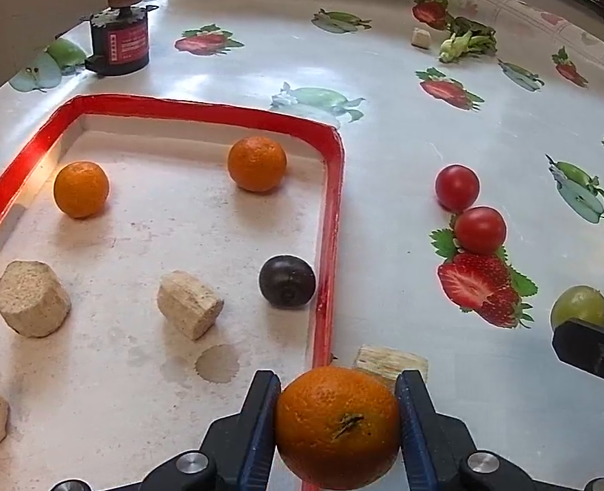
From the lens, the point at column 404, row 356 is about 181 mm away.
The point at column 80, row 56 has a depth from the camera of 362 mm.
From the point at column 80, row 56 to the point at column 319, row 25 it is 296 mm.
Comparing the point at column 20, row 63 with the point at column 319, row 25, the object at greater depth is the point at column 20, row 63.
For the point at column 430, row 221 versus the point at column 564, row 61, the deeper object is the point at column 564, row 61.
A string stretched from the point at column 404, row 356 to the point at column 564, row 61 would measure 702 mm.
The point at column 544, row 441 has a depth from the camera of 181 mm.
